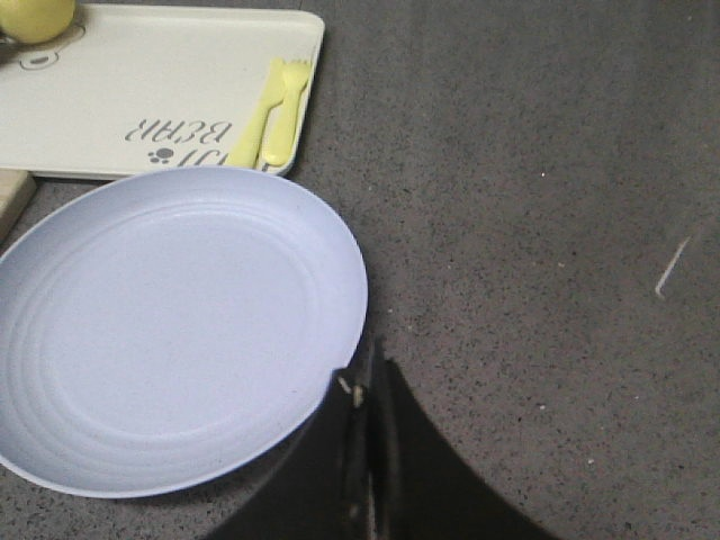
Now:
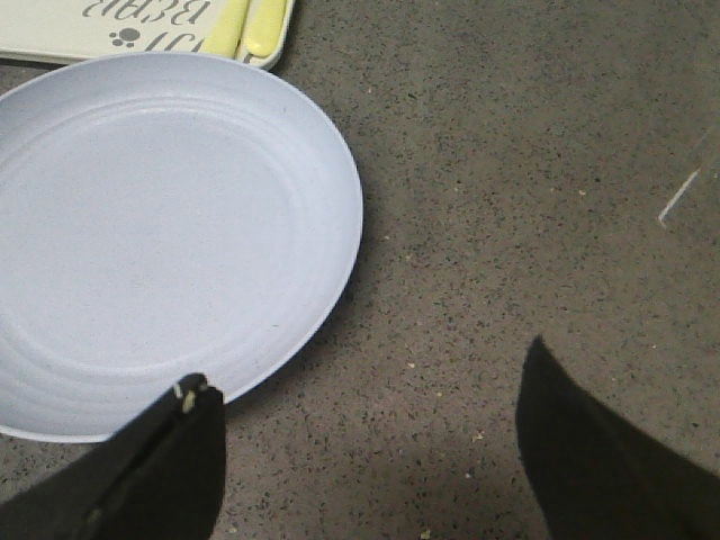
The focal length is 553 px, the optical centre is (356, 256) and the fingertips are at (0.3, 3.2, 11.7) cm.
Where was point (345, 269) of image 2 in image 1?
[353, 339]
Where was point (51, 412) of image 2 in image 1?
[97, 475]
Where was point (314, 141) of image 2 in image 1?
[324, 232]
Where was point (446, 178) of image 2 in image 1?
[440, 257]
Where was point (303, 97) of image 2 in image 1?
[313, 196]
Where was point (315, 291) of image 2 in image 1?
[328, 360]
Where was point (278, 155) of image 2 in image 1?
[293, 246]
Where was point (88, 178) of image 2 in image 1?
[130, 273]
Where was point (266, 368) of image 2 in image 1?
[286, 428]
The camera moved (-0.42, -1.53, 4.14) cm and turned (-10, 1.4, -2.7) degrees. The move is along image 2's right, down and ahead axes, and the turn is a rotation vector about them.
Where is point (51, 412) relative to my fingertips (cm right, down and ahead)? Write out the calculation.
Same point in image 1: (97, 475)
Lens distortion: small
With the camera's turn undone = (97, 475) rotated by (10, -1.4, 2.7) degrees = (86, 359)
Disparity in y = 359 - 412 = -53 px
Pixels from centre = 359 - 256 = 103 px
Depth = (focal length × move down - pixels from centre × move ahead) / disparity = (553 × (-1.53) - 103 × 4.14) / (-53) = (-846.09 - 426.42) / (-53) = -1272.51 / (-53) = 24.0 cm
Right of the camera ≈ -13.1 cm
Down from the camera ≈ 6.7 cm
From the fingertips = (right, down, depth) - fingertips = (-13.1, 6.7, 24.0) - (0.3, 3.2, 11.7) = (-13.4, 3.5, 12.3) cm
Between the fingers? no
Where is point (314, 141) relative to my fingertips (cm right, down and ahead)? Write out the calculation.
Same point in image 1: (324, 232)
Lens distortion: small
With the camera's turn undone = (324, 232) rotated by (10, -1.4, 2.7) degrees = (313, 132)
Disparity in y = 132 - 141 = -9 px, too small to triangulate
Depth by eye ≈ 31.1 cm
Right of the camera = (x - centre x) × depth / focal length = (314 - 356) × 31.1 / 553 = -2.4 cm
Down from the camera = (y - centre y) × depth / focal length = (141 - 256) × 31.1 / 553 = -6.5 cm
From the fingertips = (right, down, depth) - fingertips = (-2.4, -6.5, 31.1) - (0.3, 3.2, 11.7) = (-2.7, -9.7, 19.4) cm
Between the fingers? no
